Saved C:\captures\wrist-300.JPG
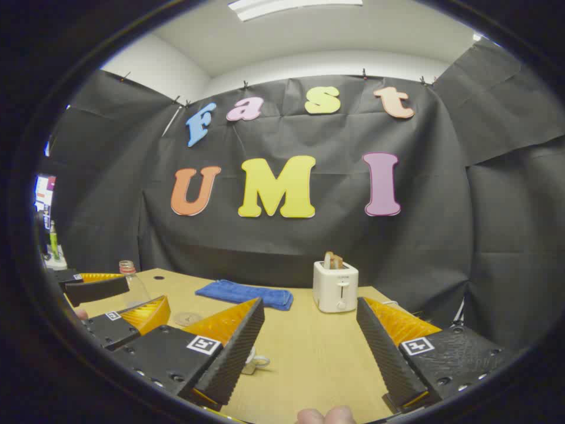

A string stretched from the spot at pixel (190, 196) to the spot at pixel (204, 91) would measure 1240 mm.
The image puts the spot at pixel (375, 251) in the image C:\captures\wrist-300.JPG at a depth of 684 mm.
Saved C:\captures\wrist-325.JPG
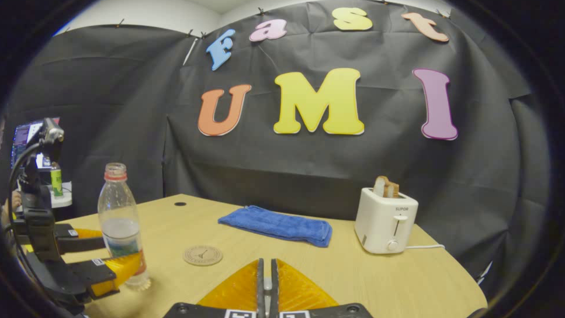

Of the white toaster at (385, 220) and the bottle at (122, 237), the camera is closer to the bottle.
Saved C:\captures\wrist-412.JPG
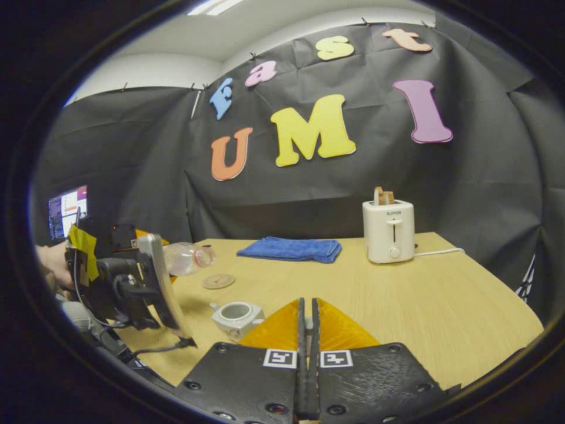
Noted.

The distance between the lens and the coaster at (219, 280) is 440 mm.
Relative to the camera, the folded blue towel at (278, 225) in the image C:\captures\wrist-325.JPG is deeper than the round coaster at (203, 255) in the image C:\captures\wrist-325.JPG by 197 mm.
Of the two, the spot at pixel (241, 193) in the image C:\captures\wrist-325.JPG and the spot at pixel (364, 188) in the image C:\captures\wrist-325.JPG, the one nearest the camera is the spot at pixel (364, 188) in the image C:\captures\wrist-325.JPG.
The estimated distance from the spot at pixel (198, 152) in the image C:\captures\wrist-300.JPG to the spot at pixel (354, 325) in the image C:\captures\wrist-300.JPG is 1232 mm.
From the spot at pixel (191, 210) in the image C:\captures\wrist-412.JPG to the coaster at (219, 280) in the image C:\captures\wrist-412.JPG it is 906 mm.
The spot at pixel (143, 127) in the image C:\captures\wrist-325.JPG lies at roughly 936 mm from the camera.
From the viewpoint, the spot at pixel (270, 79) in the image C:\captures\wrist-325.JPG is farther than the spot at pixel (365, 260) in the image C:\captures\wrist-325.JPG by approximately 463 mm.
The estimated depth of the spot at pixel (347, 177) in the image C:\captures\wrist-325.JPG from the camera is 619 mm.
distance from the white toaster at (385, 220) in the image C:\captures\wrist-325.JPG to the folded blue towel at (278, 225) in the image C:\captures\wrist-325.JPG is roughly 314 mm
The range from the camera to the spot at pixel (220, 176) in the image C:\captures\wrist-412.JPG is 1019 mm.
